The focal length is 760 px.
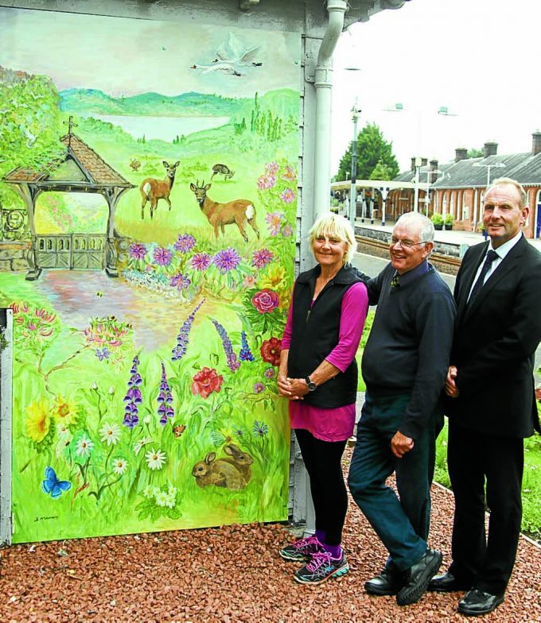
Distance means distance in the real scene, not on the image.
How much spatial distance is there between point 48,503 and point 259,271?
1.86 m

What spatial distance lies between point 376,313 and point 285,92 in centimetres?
149

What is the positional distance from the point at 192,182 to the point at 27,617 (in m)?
2.49

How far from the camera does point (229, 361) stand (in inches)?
184

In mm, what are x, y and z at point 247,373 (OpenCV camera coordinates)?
(-140, 381, 4699)

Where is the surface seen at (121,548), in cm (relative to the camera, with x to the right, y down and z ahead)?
(-88, 140, 448)

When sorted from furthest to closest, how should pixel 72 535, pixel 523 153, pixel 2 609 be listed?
pixel 523 153, pixel 72 535, pixel 2 609

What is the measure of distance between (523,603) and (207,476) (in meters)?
1.95

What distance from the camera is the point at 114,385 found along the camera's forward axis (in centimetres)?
448

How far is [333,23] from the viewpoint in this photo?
4.21 meters

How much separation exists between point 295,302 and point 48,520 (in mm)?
1939

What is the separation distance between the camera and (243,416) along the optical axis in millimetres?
4734

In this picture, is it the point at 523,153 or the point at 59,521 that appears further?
the point at 523,153

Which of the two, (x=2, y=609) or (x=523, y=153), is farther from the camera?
(x=523, y=153)

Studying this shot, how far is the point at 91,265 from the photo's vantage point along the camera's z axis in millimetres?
4375

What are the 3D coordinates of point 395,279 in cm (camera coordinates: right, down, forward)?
(66, -17, 401)

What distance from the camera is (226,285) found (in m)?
4.61

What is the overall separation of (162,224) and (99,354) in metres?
0.84

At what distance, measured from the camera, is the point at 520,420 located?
12.4 feet

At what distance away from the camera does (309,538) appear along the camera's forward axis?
452cm

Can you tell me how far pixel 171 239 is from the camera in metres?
4.48

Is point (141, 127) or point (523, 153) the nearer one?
point (141, 127)

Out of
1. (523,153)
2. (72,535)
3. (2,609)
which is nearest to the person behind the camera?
(2,609)
